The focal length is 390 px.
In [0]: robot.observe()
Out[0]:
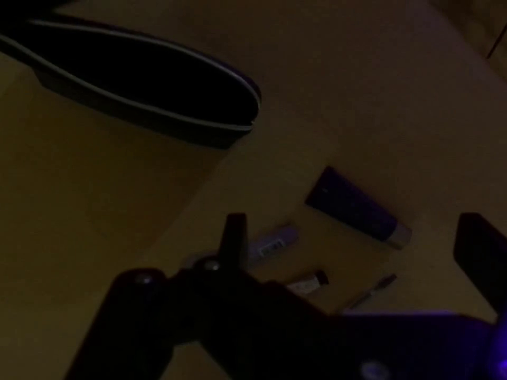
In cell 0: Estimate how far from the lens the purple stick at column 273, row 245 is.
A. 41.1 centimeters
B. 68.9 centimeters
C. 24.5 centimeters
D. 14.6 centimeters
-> A.
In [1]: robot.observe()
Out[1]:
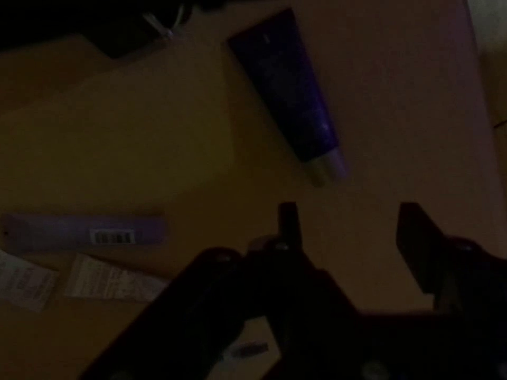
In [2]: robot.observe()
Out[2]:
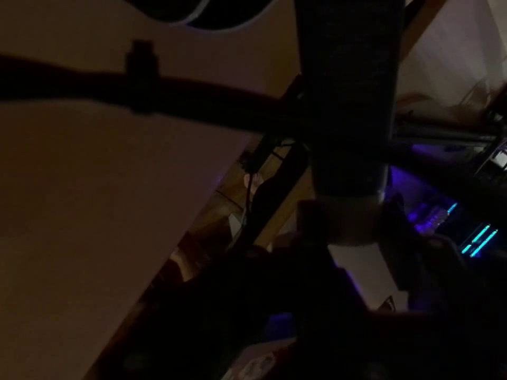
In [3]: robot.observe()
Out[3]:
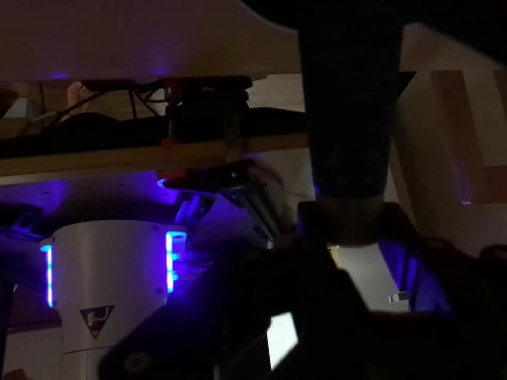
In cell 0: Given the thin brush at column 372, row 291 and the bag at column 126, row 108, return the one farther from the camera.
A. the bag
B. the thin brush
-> B.
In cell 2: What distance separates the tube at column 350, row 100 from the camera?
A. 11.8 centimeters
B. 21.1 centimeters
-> A.
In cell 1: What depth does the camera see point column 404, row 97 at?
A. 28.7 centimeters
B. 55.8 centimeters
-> A.
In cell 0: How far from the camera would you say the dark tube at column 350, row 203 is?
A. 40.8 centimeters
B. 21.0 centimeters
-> A.
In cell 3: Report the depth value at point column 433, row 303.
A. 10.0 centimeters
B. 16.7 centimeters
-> A.
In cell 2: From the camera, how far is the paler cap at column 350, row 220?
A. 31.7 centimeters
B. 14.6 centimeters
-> B.
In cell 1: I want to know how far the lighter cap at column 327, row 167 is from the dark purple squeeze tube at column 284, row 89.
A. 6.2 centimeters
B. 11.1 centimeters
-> A.
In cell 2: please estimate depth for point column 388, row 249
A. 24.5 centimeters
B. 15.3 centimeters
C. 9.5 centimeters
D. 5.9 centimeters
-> B.
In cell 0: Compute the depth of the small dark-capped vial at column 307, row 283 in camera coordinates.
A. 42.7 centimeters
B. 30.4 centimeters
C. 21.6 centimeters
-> A.
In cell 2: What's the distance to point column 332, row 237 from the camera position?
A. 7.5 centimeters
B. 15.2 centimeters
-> B.
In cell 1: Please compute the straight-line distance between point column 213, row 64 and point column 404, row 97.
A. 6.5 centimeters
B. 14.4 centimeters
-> B.
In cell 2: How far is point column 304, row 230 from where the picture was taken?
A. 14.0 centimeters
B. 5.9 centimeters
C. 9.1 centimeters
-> A.
